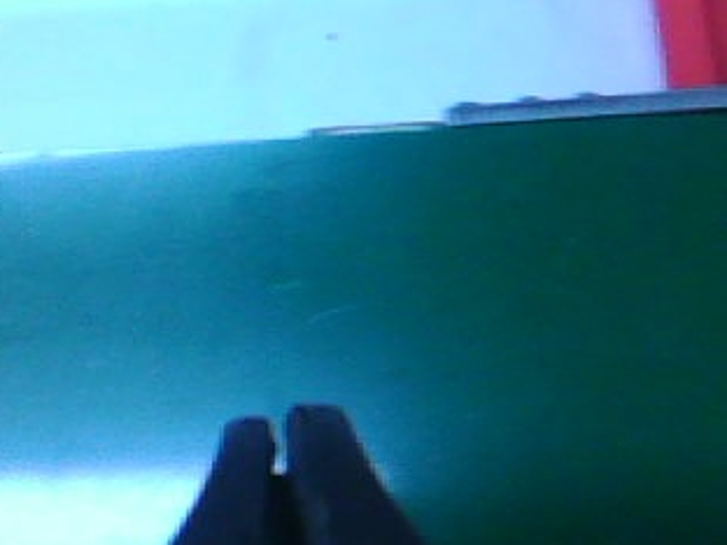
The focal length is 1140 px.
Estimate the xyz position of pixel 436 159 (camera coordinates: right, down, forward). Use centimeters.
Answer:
(1.7, -2.6, 26.3)

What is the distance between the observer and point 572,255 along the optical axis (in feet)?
0.845

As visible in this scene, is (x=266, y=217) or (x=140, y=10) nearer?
(x=266, y=217)

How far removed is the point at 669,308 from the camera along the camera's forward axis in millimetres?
254

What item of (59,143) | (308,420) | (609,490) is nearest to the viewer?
(308,420)

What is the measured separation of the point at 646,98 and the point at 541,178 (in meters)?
0.030

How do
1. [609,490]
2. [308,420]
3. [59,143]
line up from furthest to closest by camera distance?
[59,143], [609,490], [308,420]

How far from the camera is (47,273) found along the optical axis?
0.259m

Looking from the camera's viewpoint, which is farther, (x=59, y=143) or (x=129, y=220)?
(x=59, y=143)

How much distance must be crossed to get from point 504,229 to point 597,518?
0.063 m

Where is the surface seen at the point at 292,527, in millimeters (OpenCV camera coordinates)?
(-6, 20, 93)

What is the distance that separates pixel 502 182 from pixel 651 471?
0.225 ft

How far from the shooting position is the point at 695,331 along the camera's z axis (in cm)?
25.3

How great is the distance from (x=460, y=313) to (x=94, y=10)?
0.170 m

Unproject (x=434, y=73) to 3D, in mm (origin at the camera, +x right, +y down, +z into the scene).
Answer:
(21, -60, 346)

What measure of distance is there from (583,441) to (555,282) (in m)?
0.034

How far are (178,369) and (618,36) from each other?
0.176 metres

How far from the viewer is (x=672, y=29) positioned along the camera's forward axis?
0.314m

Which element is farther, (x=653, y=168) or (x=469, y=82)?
(x=469, y=82)

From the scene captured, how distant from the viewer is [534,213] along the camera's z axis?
26.0cm

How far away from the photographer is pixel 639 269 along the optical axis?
25.6 centimetres

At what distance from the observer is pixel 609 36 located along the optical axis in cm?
34.7

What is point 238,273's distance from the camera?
10.18 inches
